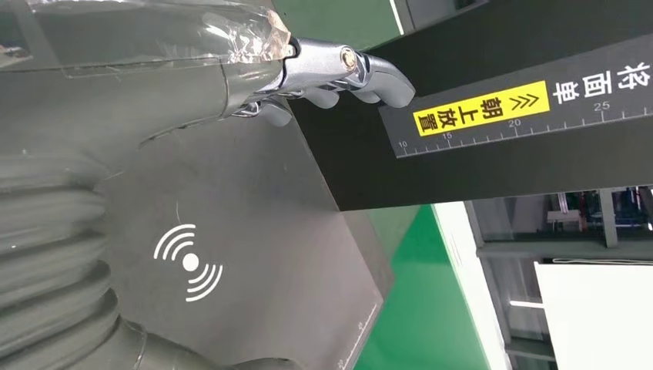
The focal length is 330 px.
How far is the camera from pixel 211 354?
0.752 feet

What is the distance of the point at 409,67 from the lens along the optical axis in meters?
0.246

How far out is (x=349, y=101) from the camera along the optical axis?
11.26 inches
